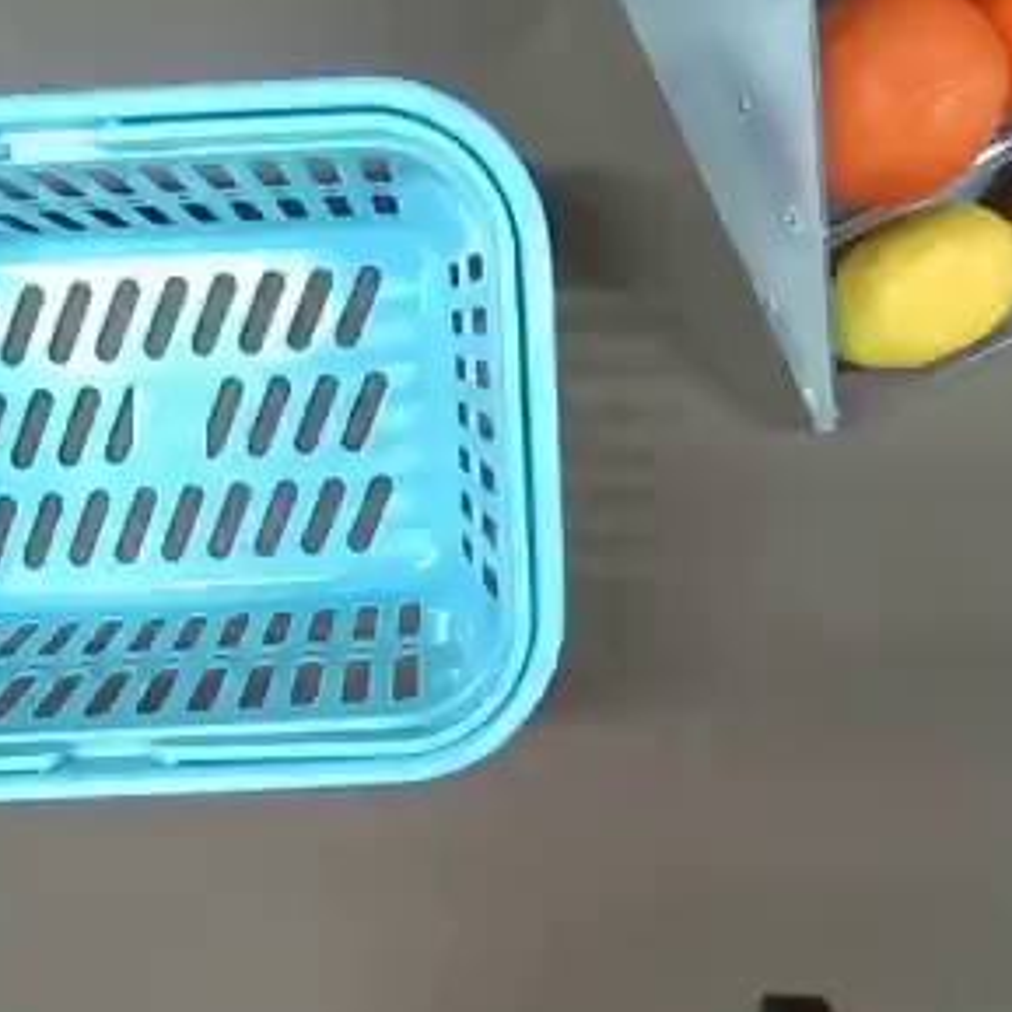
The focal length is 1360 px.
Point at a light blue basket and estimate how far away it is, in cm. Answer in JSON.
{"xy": [61, 442], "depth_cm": 62.6}
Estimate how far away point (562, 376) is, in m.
0.620
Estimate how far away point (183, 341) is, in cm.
61.8
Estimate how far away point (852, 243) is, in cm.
57.6
